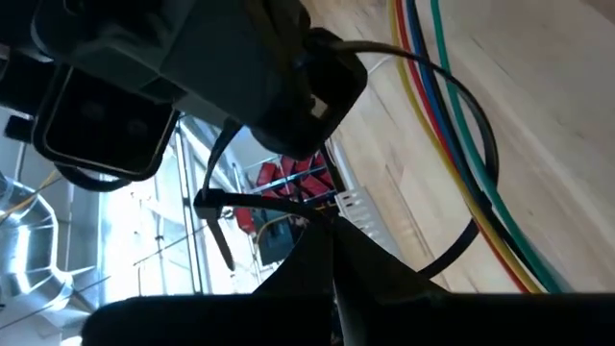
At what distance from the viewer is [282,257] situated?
2851 mm

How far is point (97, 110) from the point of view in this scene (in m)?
0.134

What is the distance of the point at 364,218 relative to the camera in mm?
431

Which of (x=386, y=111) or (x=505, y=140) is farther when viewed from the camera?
(x=386, y=111)

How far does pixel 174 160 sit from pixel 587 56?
401.7 centimetres

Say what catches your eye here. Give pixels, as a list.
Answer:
- ziptie (252, 201)

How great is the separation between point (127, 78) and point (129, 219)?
134.55 inches

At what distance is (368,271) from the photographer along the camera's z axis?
0.068 m

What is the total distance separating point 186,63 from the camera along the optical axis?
0.252 ft

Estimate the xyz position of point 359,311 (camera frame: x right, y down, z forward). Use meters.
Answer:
(0.011, 0.030, 0.068)

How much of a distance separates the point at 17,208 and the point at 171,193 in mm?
1617

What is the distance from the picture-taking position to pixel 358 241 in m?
0.082

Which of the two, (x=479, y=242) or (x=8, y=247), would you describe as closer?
(x=479, y=242)

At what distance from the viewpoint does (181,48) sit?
77mm

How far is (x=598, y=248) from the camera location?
0.338ft

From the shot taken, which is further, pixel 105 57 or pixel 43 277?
pixel 43 277

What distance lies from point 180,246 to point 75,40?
361.2cm

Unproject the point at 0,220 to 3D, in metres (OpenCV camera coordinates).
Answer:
(-1.902, 0.275, 1.895)
